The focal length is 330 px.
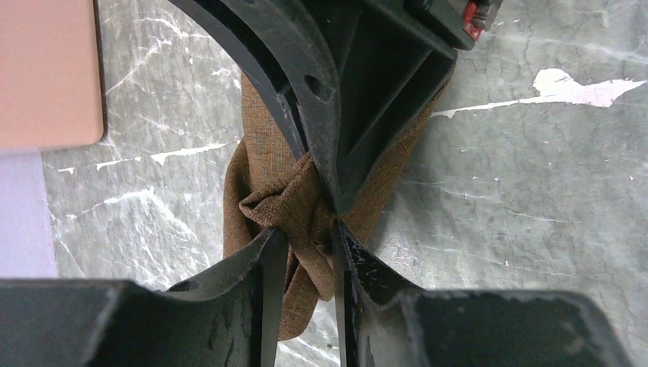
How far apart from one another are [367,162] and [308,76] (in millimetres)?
63

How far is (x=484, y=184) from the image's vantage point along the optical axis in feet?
0.499

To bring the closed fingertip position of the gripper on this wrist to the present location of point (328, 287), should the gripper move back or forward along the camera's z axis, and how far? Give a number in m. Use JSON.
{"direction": "forward", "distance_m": 0.027}

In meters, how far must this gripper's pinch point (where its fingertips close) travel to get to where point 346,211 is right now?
0.018

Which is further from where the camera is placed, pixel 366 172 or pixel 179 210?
pixel 179 210

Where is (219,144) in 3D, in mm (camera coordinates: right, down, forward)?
(-78, -31, 249)

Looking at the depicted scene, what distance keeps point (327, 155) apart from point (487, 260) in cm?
9.7

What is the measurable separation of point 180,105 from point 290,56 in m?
0.223

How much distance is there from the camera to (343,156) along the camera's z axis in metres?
0.124

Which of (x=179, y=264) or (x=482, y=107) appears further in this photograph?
(x=179, y=264)

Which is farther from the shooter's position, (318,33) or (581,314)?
(318,33)

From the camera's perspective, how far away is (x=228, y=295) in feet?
0.215

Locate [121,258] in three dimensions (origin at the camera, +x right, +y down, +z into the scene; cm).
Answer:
(-21.6, 7.8, 35.1)

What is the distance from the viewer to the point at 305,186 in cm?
12.8

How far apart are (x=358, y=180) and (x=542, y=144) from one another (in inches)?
3.11

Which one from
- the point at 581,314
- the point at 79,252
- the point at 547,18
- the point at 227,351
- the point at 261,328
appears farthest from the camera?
the point at 79,252

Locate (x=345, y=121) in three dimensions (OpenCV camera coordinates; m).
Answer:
(0.008, -0.022, 0.115)

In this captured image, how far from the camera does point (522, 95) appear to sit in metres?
0.141

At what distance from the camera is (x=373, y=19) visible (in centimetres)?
8.9

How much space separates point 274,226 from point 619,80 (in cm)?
14.2

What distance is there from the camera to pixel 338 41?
0.264 feet

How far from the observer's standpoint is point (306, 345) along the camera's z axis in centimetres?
22.0

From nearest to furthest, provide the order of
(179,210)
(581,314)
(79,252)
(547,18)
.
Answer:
(581,314)
(547,18)
(179,210)
(79,252)

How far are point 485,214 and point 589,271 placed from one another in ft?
0.146

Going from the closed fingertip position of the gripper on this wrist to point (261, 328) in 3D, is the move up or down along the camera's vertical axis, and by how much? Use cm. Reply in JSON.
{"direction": "down", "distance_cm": 2.1}

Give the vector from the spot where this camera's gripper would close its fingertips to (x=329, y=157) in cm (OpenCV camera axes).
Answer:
(0.8, -2.7, -3.5)

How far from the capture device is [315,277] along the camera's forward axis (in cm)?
16.4
